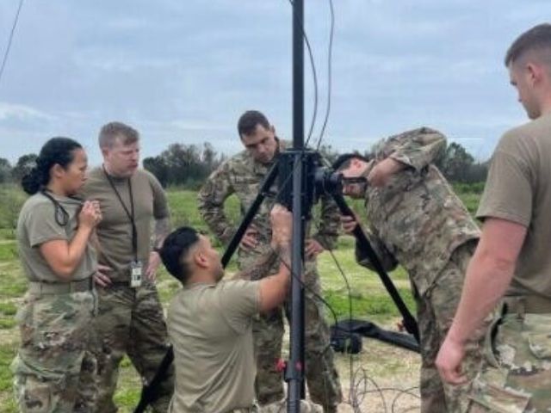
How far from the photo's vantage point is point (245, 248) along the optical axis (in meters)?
5.01

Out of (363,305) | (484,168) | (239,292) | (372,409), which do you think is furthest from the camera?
(484,168)

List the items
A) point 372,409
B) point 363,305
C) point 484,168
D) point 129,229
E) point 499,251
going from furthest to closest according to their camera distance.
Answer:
point 484,168 > point 363,305 > point 372,409 > point 129,229 > point 499,251

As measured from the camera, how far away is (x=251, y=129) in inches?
189

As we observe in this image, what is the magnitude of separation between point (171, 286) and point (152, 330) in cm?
623

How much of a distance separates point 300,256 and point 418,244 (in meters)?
0.88

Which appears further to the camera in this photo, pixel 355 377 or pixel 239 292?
pixel 355 377

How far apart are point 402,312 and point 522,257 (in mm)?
1426

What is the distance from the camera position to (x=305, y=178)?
3.47m

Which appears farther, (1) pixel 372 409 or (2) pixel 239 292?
(1) pixel 372 409

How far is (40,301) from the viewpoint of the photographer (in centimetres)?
400

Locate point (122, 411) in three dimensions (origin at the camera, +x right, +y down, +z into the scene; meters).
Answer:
(-1.07, 1.44, 5.61)

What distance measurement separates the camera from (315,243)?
4598 millimetres

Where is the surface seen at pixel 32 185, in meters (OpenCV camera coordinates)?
(-1.24, -0.11, 4.08)

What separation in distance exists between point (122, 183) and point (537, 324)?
281cm

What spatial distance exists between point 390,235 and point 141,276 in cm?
159

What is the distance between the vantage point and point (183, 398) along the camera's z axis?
3.40m

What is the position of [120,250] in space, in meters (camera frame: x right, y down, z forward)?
(-0.92, 0.26, 4.75)

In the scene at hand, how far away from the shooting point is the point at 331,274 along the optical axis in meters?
12.6

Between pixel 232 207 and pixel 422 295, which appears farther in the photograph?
pixel 232 207

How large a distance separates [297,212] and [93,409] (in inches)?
84.5

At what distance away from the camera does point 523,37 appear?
8.78 feet

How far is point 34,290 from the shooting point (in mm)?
4036
